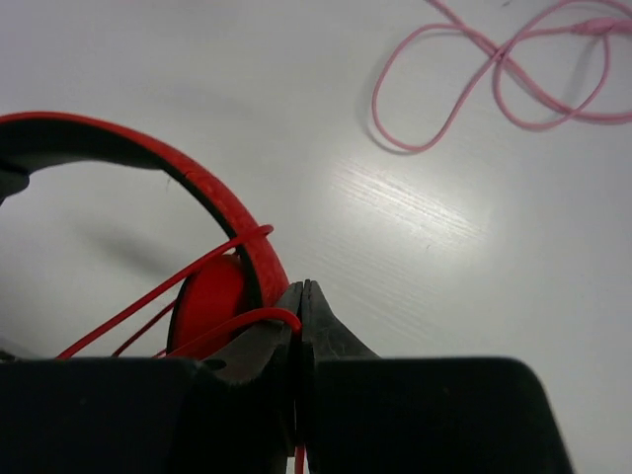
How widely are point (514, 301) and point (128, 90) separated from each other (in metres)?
0.416

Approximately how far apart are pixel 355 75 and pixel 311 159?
94 mm

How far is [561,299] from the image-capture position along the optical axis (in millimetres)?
377

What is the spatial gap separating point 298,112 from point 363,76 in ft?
0.241

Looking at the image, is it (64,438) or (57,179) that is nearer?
(64,438)

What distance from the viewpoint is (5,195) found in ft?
0.605

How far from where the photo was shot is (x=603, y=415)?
37.1 cm

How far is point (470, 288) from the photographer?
0.371m

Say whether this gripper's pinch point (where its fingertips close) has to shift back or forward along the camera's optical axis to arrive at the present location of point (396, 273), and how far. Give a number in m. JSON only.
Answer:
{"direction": "forward", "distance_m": 0.218}

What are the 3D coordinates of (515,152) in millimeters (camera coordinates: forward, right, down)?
(384, 196, -87)

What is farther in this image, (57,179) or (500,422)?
(57,179)

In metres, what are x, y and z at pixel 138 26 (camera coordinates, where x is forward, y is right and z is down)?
(0.364, -0.169, -0.202)

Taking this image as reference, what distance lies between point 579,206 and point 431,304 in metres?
0.181

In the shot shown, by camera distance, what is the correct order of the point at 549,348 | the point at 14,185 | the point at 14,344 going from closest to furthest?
the point at 14,185, the point at 14,344, the point at 549,348

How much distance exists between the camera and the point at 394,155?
0.375 metres

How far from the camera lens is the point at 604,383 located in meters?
0.374

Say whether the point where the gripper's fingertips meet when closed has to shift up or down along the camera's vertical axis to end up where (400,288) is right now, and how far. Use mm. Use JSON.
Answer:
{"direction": "down", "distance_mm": 27}

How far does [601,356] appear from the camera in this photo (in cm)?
37.5

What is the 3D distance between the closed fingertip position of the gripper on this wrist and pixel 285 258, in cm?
21.3

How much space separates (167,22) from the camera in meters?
0.367

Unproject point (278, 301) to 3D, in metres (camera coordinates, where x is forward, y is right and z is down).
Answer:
(0.122, -0.012, 0.019)

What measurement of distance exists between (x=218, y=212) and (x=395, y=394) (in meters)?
0.119

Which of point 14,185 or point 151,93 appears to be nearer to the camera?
point 14,185

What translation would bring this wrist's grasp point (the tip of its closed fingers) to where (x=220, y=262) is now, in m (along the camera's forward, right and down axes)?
(-0.006, -0.030, -0.011)

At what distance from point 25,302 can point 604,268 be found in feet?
1.795

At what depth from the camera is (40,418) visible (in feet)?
0.100

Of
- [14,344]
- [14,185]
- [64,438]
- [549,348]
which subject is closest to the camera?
[64,438]
